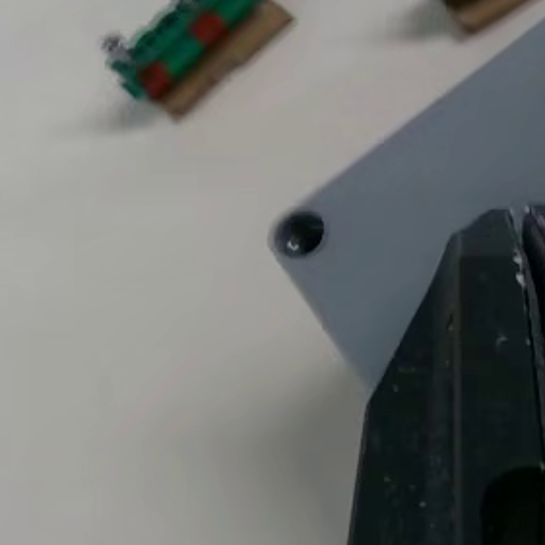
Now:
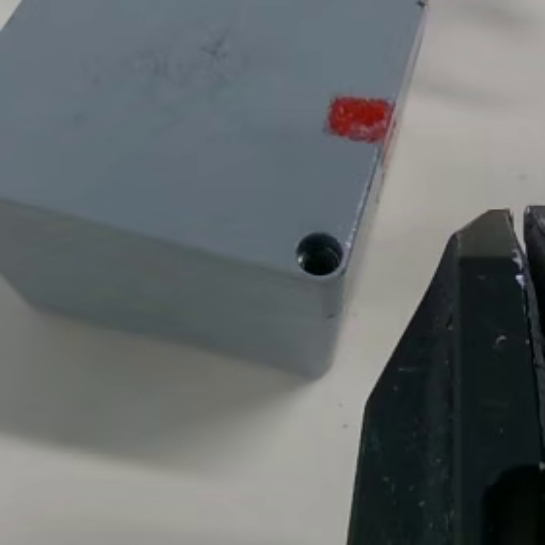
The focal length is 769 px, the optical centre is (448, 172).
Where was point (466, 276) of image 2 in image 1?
on the gripper
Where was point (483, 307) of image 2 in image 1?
on the gripper
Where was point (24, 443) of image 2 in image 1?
out of view
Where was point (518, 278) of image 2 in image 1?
on the gripper
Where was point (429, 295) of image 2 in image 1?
on the gripper
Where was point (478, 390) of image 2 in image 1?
on the gripper
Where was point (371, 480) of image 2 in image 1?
on the gripper
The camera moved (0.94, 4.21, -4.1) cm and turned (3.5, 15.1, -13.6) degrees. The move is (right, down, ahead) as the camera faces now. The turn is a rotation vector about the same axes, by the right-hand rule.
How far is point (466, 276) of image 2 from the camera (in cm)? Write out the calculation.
Same point in image 1: it moves with the camera, so can't triangulate
Depth ≈ 7.6 cm
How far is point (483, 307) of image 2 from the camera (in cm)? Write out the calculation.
Same point in image 1: it moves with the camera, so can't triangulate
Depth ≈ 7.2 cm
